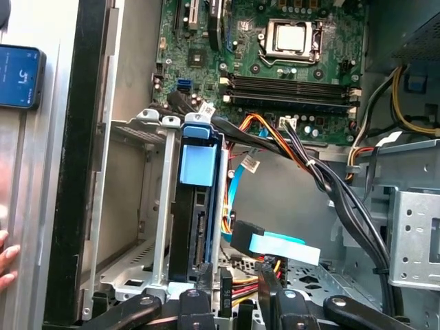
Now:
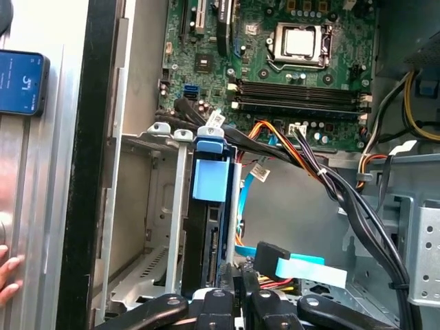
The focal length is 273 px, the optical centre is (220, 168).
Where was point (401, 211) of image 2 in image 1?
[390, 203]
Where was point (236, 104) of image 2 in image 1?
[228, 97]
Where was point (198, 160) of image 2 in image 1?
[185, 146]
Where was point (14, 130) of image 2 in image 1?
[10, 124]
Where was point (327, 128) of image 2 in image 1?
[317, 122]
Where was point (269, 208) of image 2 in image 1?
[261, 201]
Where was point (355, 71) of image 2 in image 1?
[344, 66]
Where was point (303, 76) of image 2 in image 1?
[294, 71]
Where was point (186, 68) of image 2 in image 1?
[180, 63]
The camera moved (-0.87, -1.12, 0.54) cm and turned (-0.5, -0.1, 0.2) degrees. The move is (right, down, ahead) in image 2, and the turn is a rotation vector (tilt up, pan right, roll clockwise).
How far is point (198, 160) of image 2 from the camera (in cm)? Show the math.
Same point in image 1: (185, 146)
Lens distortion: small
With the camera's turn undone = (185, 146) rotated by (0.5, 0.1, -0.2) degrees = (185, 144)
Disparity in y = 144 - 160 = -16 px
Pixels from centre = 144 - 168 = -24 px
Depth = (focal length × move down - pixels from centre × move ahead) / disparity = (273 × (-1.12) - (-24) × 0.54) / (-16) = (-305.76 - (-12.96)) / (-16) = -292.8 / (-16) = 18.3 cm
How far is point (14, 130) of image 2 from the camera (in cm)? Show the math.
Same point in image 1: (10, 124)
Lens distortion: small
With the camera's turn undone = (10, 124) rotated by (0.5, 0.1, -0.2) degrees = (10, 122)
Disparity in y = 122 - 130 = -8 px, too small to triangulate
Depth ≈ 34.5 cm
